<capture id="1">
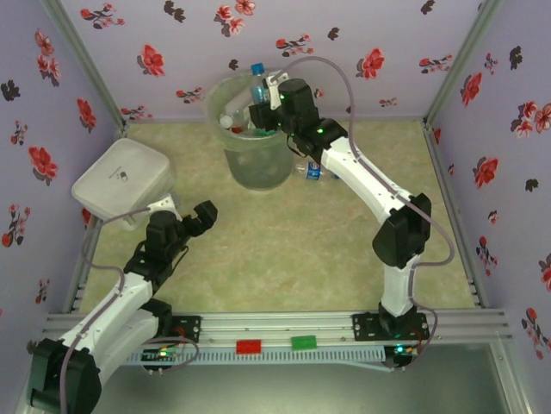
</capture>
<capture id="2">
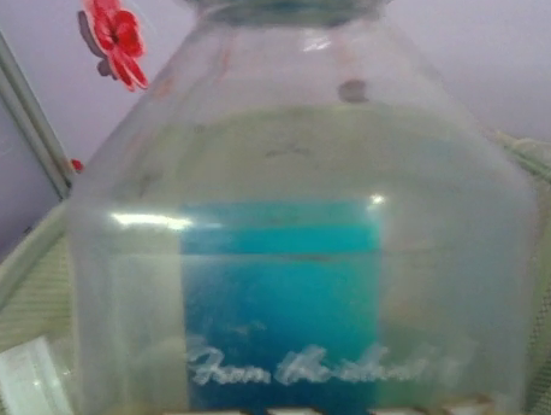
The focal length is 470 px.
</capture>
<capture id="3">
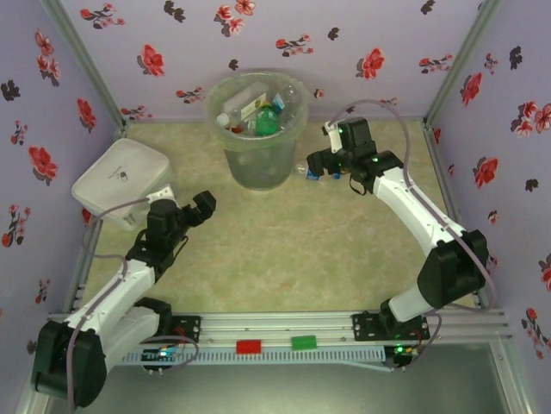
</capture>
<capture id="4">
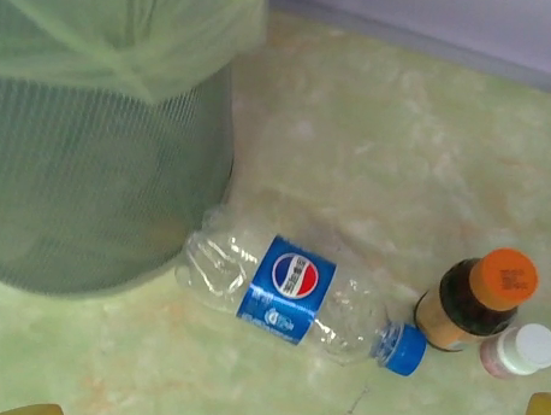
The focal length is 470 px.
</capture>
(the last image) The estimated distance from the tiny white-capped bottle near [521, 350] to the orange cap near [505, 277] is 0.063 metres.
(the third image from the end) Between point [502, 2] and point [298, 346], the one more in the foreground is point [298, 346].
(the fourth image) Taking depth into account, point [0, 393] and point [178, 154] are 0.201 metres apart.
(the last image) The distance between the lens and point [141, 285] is 0.323 metres.
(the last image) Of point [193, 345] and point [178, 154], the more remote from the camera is point [193, 345].
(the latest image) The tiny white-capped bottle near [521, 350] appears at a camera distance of 0.258 metres.
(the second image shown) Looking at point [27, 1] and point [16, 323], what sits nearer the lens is point [16, 323].
